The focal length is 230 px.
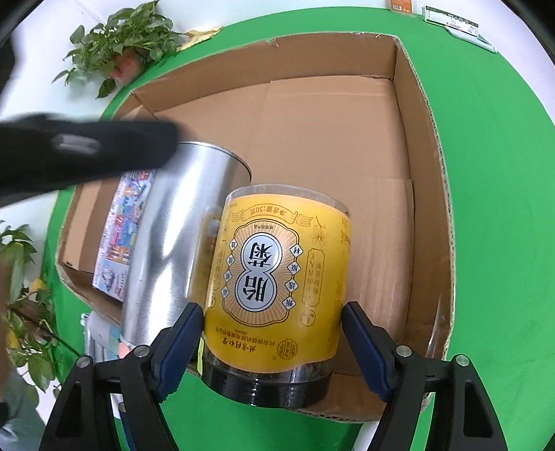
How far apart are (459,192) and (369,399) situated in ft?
0.658

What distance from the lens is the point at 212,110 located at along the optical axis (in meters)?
0.288

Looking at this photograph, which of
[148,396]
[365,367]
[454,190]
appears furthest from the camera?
[454,190]

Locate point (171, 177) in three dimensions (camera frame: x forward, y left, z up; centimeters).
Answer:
(14.7, 7.6, 3.6)

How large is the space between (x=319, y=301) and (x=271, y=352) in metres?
0.032

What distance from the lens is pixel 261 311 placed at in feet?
0.298

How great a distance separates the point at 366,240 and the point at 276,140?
140 mm

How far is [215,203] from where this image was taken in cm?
15.1

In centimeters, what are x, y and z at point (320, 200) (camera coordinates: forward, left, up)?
(10.7, -2.1, 1.2)

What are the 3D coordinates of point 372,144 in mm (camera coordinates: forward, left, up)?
(198, -94, 82)

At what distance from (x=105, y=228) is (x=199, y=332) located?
0.241 meters

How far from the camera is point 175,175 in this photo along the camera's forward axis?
14.7 cm

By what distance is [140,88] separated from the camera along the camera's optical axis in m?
0.285

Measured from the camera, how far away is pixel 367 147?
7.82 inches

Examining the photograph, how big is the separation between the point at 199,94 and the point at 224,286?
13.03 inches

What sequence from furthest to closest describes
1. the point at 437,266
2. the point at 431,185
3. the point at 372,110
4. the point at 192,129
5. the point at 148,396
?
the point at 192,129 > the point at 372,110 > the point at 431,185 > the point at 437,266 > the point at 148,396

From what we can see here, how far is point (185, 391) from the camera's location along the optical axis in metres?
0.175

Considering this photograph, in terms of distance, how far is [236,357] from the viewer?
0.087 meters

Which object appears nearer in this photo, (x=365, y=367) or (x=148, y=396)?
(x=148, y=396)

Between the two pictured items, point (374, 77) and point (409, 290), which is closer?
point (409, 290)

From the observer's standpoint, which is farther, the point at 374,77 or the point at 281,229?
the point at 374,77

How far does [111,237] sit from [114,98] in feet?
2.701

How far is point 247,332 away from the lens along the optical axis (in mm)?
89
